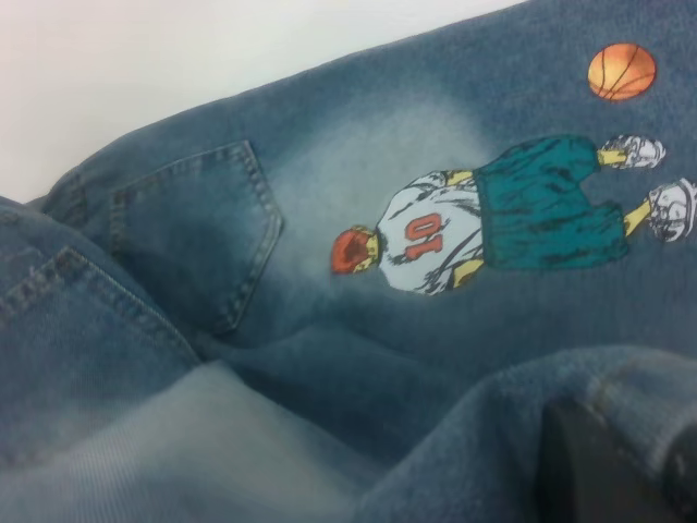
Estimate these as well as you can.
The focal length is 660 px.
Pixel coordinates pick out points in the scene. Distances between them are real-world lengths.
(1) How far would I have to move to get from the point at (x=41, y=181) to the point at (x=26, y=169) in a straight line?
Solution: About 2.6 centimeters.
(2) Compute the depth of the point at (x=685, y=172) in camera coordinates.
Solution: About 28.5 centimeters.
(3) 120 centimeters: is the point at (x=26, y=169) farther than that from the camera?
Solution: No.
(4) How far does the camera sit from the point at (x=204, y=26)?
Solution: About 50.8 centimeters.
